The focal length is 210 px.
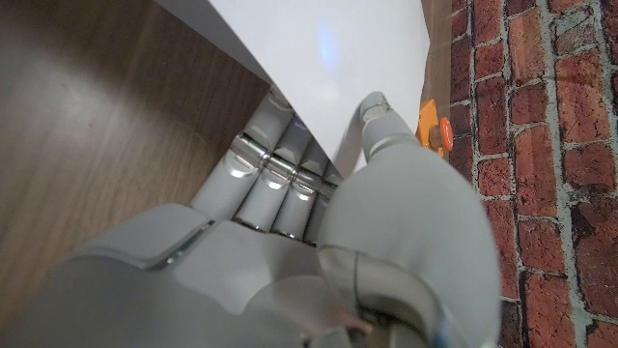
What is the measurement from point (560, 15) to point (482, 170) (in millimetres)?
342

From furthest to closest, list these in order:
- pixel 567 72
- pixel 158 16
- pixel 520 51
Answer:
pixel 520 51 > pixel 567 72 > pixel 158 16

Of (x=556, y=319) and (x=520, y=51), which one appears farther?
(x=520, y=51)

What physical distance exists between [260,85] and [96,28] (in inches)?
3.66

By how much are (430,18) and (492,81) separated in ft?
0.709

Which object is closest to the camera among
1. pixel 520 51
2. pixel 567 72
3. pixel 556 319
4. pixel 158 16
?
pixel 158 16

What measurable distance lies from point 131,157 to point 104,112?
2.3cm

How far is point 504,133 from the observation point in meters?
0.498

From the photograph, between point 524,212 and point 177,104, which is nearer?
point 177,104

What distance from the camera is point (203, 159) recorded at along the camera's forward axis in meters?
0.140

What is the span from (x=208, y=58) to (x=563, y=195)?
0.629m

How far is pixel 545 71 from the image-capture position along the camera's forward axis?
46.7 centimetres

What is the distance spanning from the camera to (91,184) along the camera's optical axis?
10.4cm

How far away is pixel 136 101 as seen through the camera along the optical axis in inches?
4.63

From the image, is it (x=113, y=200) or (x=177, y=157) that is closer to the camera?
(x=113, y=200)

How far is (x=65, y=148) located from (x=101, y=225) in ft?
0.119

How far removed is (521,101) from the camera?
0.487 m

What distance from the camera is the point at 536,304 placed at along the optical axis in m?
0.408

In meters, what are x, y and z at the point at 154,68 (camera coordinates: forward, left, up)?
(0.124, 0.091, 0.060)

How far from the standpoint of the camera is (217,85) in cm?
14.9

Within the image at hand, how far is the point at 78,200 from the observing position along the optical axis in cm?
10.1

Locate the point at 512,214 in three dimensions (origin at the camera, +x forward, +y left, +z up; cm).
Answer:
(46.0, -42.9, -6.4)

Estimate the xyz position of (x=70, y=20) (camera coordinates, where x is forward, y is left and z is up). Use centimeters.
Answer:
(10.2, 11.4, 7.0)
